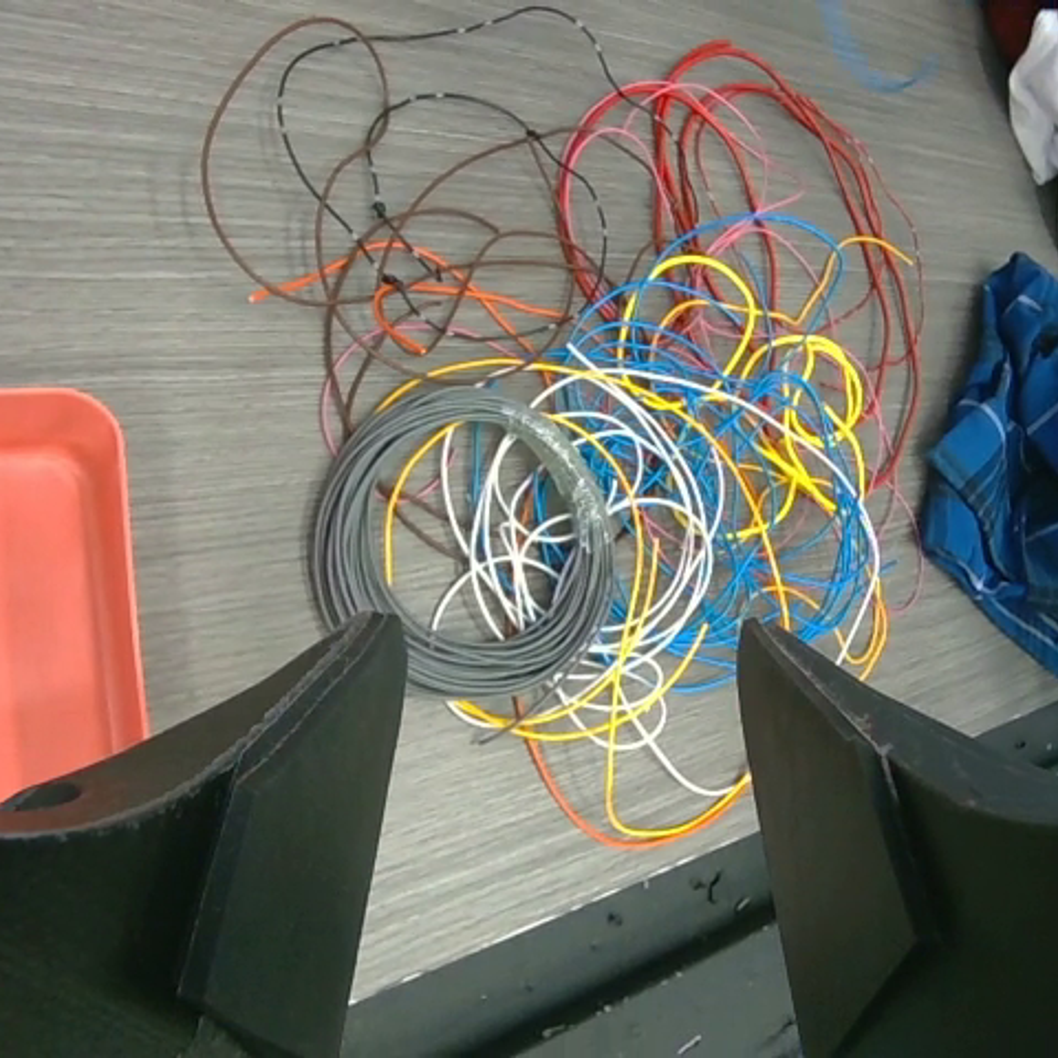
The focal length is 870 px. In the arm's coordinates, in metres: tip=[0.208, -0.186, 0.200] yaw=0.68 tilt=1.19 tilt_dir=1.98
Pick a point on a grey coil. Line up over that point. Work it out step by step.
Grey coil: at (450, 666)
Going straight down, the gripper lands at: (282, 689)
Gap right in the picture ≈ 0.057 m
Gap up in the picture ≈ 0.010 m
Picture right, in the arm's axes = (cos(yaw), sin(yaw)) = (cos(0.68), sin(0.68)) = (0.778, 0.629)
Picture up, in the arm's axes = (-sin(yaw), cos(yaw)) = (-0.629, 0.778)
Move = gap right · picture right + gap up · picture up = 0.057 · (0.778, 0.629) + 0.010 · (-0.629, 0.778) = (0.038, 0.044) m
Target = tip + move = (0.208, -0.186) + (0.038, 0.044) = (0.246, -0.142) m
Length of the move = √(0.038² + 0.044²) = 0.058 m
Lined up before moving (within 0.02 m)? 0.058 ≥ 0.02, so no
